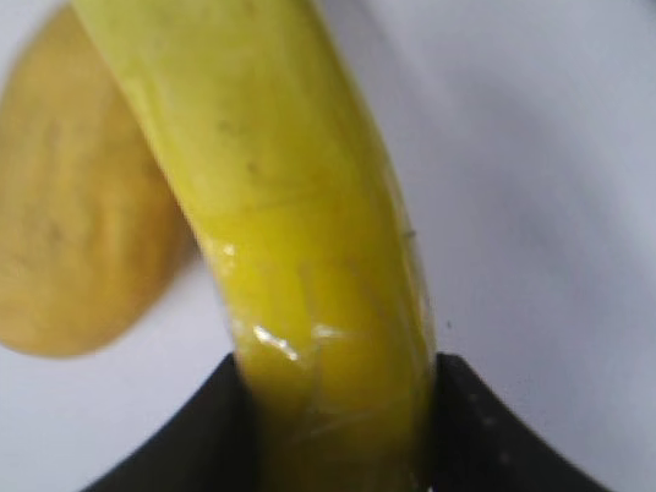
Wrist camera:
What is the true 3D distance from pixel [529, 468] to pixel [580, 189]? Tell me briefly.
Answer:
As the crow flies, pixel [529, 468] to pixel [580, 189] is 0.193m.
What is the true 3D distance from pixel [641, 44] to pixel [641, 318]? Tell me briefly.
Answer:
As the crow flies, pixel [641, 44] to pixel [641, 318] is 0.112m.
What is the true 3D distance from pixel [550, 273] to pixel [381, 331]? Tell me briefly.
Answer:
As the crow flies, pixel [550, 273] to pixel [381, 331] is 0.177m.
Give me the depth of pixel [641, 44]. Tell me briefly.
Answer:
Pixel [641, 44] appears at a camera distance of 0.240m.
what is distance of pixel [381, 331] to the camera
Tell me briefly.
Answer:
The depth of pixel [381, 331] is 0.095m.
Judging by depth only, is pixel [641, 318] nearer to the viewer than pixel [529, 468]? Yes or no?
Answer:
No.
For this image, determine the depth of pixel [509, 351]. Tell me briefly.
Answer:
The depth of pixel [509, 351] is 0.254m.
Give me the depth of pixel [550, 273]. Tell me briefly.
Answer:
Pixel [550, 273] lies at roughly 0.251m from the camera.
